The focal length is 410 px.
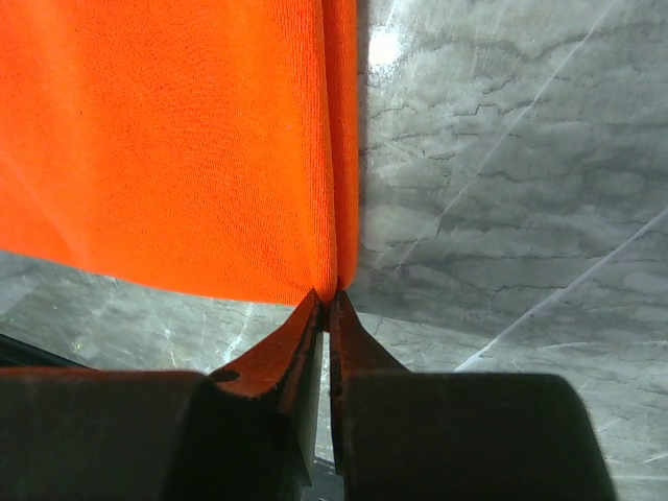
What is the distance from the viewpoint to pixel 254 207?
0.124 meters

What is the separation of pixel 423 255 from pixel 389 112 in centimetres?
4.5

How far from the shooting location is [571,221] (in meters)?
0.100

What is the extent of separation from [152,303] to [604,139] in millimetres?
199

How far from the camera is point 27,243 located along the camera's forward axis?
0.179 metres

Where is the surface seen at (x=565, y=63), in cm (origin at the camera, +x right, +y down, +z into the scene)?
(4.3, -3.6, 7.9)

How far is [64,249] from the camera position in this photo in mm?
172

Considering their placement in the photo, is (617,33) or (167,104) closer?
(617,33)

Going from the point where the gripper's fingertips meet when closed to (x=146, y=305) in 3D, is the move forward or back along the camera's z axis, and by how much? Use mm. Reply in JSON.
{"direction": "forward", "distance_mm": 61}

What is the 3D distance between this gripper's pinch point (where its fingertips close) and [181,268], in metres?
0.056

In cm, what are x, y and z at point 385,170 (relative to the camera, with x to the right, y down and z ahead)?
(1.1, -2.1, 10.9)

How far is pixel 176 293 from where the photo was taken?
0.625 feet

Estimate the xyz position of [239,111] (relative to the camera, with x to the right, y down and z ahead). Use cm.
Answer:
(-2.6, -3.5, 10.5)

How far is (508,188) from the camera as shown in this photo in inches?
3.95

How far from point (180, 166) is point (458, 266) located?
0.290ft

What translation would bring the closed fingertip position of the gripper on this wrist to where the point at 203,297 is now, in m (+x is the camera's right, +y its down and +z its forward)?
(-0.058, 0.004, 0.036)

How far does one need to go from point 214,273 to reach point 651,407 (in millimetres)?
154

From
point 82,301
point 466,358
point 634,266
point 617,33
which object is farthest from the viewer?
point 82,301

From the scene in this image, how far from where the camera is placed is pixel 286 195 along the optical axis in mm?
119

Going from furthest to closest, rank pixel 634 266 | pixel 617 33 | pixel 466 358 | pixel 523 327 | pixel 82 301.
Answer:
pixel 82 301 > pixel 466 358 > pixel 523 327 > pixel 634 266 > pixel 617 33

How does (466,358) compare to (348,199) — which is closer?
(348,199)

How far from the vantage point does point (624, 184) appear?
9.0cm

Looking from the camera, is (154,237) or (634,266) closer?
(634,266)

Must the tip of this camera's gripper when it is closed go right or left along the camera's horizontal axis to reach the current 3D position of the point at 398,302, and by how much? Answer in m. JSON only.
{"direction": "right", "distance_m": 0.024}

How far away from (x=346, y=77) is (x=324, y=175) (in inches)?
0.97

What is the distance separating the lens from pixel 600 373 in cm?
13.0

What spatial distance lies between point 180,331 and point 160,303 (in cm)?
2.2
